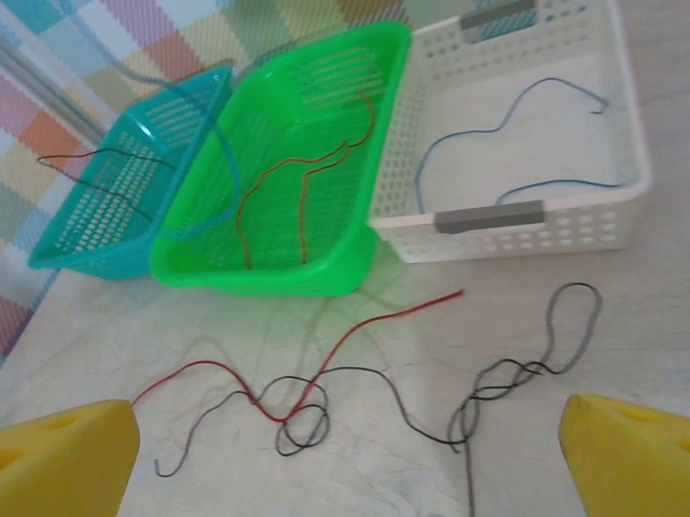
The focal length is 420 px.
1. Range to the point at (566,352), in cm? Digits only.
31.7
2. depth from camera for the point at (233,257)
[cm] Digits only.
54.0
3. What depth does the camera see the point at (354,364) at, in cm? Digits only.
39.3
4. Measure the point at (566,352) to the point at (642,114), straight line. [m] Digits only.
0.254
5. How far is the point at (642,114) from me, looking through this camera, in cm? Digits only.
40.0
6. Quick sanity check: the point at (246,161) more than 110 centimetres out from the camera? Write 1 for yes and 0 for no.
0
